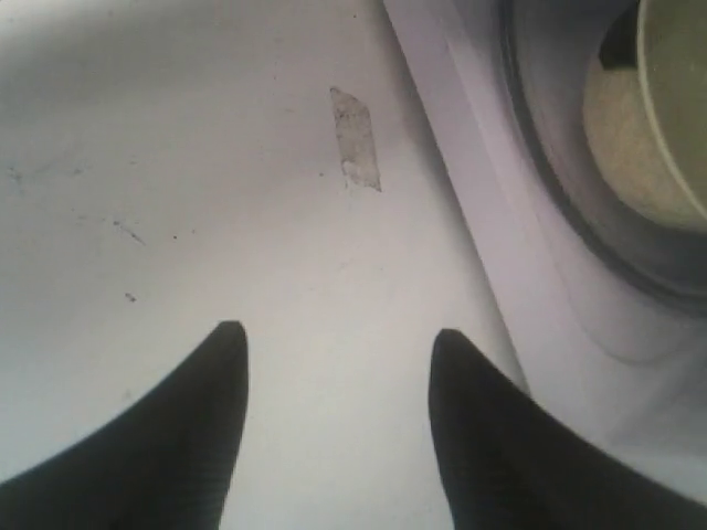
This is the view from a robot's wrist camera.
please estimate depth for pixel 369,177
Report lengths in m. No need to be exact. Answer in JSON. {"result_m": 0.27}
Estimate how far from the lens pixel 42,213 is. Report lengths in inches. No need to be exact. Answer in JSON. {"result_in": 8}
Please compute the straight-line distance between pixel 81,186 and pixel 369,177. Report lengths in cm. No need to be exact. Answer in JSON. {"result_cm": 13}
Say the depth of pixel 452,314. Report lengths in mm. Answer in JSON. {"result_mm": 280}
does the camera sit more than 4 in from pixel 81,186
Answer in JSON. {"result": true}
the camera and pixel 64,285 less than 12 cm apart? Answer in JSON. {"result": false}
